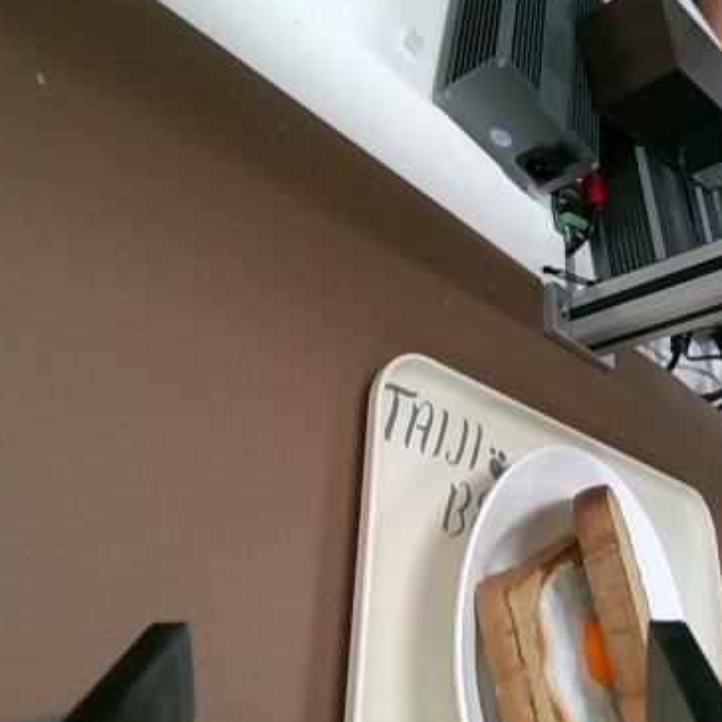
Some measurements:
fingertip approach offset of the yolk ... 22 centimetres
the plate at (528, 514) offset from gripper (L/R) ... 4 centimetres to the right
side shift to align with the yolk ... 7 centimetres to the right
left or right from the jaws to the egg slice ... right
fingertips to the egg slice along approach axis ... 20 centimetres
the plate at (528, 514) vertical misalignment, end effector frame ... 5 centimetres down
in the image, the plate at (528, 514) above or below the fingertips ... above
